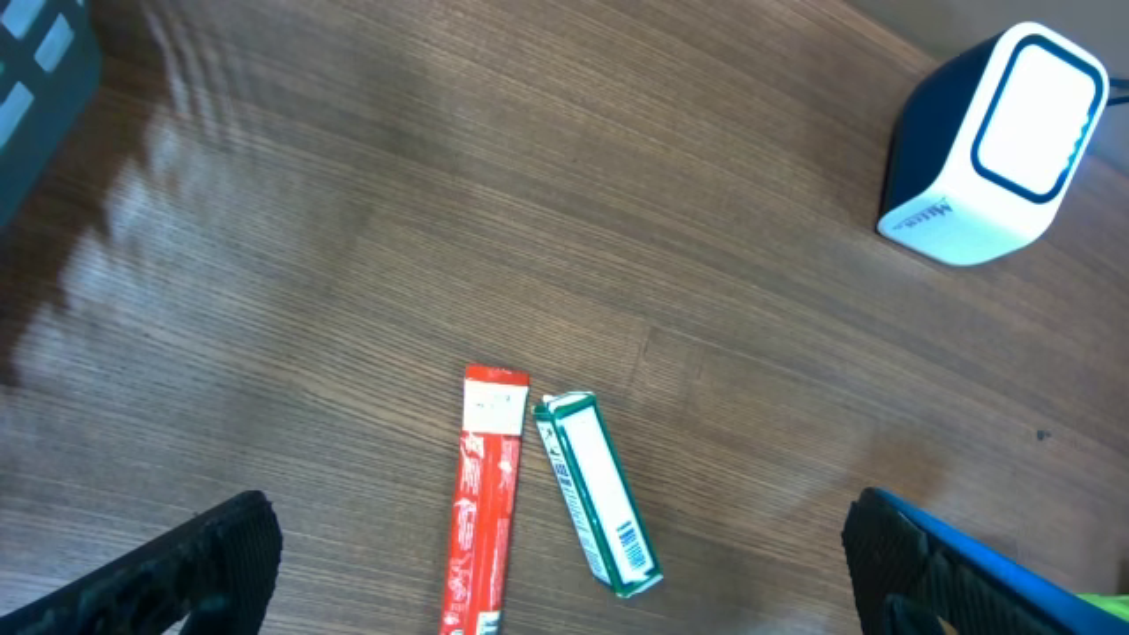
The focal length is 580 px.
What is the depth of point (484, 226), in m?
0.308
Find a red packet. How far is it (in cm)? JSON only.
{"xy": [496, 387], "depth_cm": 28.9}
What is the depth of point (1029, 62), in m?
0.331
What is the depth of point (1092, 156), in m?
0.456
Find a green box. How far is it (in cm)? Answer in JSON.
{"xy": [570, 422], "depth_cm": 27.0}
